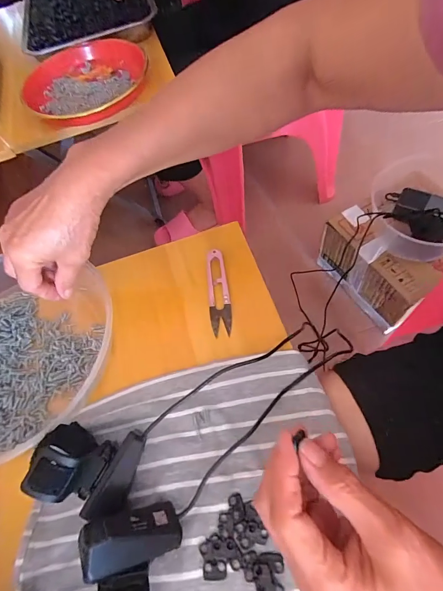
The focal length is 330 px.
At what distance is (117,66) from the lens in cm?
62.3

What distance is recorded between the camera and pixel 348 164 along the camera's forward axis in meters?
0.93

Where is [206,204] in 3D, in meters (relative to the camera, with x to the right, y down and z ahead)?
(-0.044, -0.272, 0.978)

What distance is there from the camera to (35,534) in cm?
25.9

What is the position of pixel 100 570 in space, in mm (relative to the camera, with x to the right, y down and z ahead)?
(-80, 181, 211)

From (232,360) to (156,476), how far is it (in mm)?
121

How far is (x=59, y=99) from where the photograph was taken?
1.903ft

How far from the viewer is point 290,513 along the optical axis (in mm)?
172

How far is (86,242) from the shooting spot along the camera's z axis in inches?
11.73

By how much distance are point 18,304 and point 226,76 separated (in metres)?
0.33

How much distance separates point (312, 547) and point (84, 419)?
0.732 feet

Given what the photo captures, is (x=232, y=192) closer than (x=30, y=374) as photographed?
No

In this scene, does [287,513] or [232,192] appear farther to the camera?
[232,192]

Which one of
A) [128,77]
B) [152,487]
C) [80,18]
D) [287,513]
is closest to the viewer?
[287,513]

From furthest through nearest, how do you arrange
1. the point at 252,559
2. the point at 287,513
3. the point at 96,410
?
the point at 96,410
the point at 252,559
the point at 287,513

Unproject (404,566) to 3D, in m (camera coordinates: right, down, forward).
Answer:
(0.092, 0.136, 0.162)

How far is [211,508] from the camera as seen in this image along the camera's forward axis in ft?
0.86

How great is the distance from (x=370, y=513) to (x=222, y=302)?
0.726 ft

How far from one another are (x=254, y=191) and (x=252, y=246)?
0.18 m

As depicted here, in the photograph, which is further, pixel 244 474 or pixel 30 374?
pixel 30 374

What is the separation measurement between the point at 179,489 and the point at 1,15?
118.4 cm

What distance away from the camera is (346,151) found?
89.4cm

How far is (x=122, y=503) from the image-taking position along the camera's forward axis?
27.1cm
